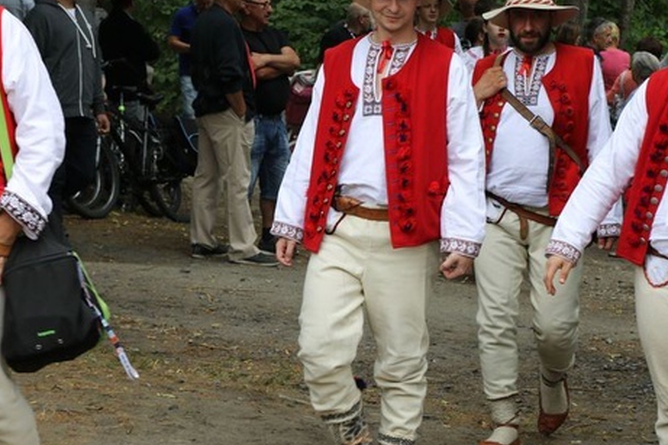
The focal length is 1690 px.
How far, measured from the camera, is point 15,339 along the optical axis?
5.17 meters

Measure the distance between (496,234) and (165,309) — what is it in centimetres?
379

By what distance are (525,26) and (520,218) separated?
0.85 m

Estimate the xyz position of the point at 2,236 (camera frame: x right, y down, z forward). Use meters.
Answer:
(-1.03, 0.05, 5.22)

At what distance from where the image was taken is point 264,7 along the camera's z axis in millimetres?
12693

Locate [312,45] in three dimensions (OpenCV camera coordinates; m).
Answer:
(-0.30, -2.48, 23.62)

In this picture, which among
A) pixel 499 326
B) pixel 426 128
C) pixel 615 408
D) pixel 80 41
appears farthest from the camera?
pixel 80 41

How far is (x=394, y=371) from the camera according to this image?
631 centimetres

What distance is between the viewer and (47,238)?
17.5 ft

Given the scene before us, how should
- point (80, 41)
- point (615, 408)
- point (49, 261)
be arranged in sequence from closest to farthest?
point (49, 261), point (615, 408), point (80, 41)

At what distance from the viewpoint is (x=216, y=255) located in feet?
43.3

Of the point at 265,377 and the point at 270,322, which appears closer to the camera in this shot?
the point at 265,377

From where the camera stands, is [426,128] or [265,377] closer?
[426,128]

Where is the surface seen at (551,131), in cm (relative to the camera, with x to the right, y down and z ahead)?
(94, -40, 735)

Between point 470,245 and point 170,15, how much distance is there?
679 inches

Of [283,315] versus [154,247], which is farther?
[154,247]

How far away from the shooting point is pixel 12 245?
5297mm

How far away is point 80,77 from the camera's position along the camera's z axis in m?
10.4

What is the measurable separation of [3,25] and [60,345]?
1.02 metres

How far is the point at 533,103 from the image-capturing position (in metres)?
7.41

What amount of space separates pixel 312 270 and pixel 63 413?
1925 mm

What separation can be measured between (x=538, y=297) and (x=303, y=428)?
124 centimetres

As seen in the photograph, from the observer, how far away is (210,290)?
1146 cm
